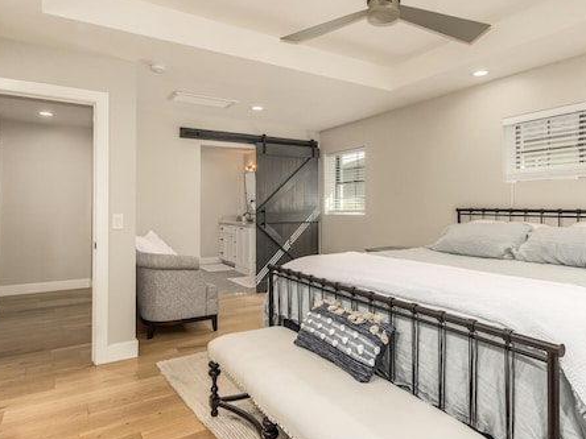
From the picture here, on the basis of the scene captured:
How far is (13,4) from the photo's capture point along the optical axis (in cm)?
264

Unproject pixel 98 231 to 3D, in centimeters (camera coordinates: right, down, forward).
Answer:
(-157, 9, 345)

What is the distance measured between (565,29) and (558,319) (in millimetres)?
2332

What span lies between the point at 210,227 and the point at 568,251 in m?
7.22

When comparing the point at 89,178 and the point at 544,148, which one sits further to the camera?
the point at 89,178

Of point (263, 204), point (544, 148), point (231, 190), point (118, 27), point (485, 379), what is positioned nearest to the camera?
point (485, 379)

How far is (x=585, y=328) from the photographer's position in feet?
4.55

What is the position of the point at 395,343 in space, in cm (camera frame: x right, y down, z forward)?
(51, 61, 200)

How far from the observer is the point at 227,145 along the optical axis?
593cm

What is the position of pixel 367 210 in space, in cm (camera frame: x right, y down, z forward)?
(103, -13, 550)

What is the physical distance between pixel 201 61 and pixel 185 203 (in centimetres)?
247

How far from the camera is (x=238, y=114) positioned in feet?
18.1

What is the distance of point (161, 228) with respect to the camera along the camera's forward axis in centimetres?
545

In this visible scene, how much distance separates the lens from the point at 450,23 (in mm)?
2297

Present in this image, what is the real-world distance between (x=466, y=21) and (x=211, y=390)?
2.69m

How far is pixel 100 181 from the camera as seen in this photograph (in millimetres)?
3439

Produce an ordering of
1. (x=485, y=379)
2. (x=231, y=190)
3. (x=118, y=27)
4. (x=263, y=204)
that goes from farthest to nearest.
(x=231, y=190) > (x=263, y=204) > (x=118, y=27) > (x=485, y=379)

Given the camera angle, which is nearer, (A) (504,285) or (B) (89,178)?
(A) (504,285)

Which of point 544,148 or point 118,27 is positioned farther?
point 544,148

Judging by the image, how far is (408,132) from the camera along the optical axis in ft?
15.7

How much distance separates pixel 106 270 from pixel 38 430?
129 centimetres

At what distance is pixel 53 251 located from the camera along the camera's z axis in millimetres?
6274

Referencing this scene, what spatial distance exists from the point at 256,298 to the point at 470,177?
3174mm
